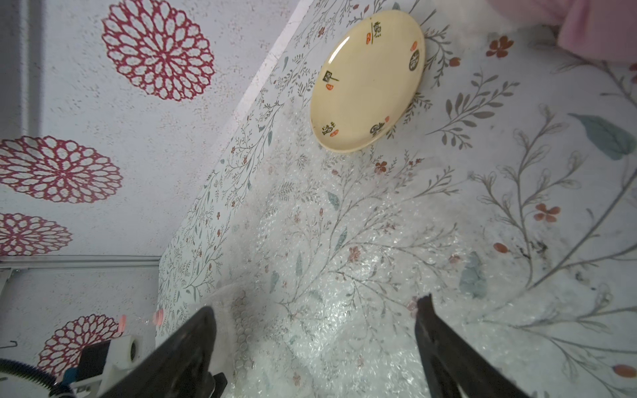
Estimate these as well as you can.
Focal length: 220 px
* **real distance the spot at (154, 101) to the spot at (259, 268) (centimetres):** 40.2
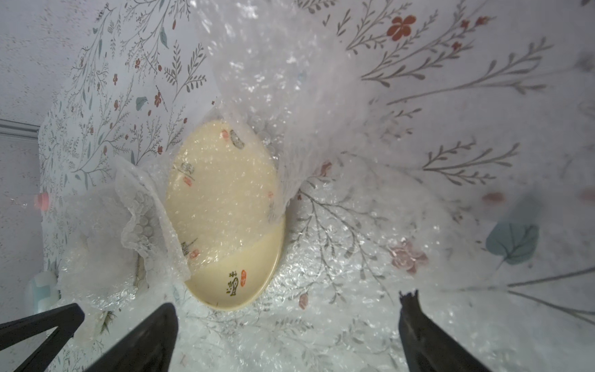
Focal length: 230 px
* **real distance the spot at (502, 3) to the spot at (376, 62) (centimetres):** 6.0
